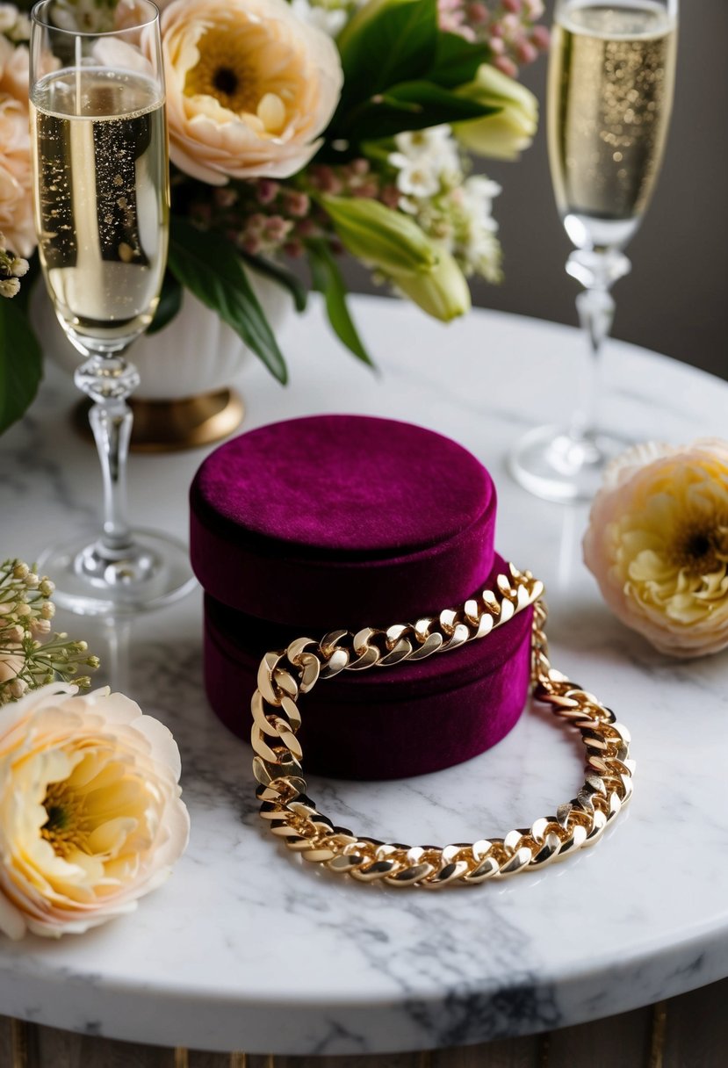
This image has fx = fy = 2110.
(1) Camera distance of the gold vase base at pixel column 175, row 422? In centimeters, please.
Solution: 94.2 cm, roughly.
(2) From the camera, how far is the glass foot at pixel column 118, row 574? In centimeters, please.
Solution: 84.2 cm.
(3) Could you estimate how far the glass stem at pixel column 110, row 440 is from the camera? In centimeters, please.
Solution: Depth: 82.4 cm.
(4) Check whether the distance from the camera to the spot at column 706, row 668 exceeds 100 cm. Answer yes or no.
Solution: no
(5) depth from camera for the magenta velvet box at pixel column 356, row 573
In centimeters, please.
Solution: About 71.1 cm from the camera.
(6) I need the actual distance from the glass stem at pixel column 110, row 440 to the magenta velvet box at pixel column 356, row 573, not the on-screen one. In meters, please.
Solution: roughly 0.157 m
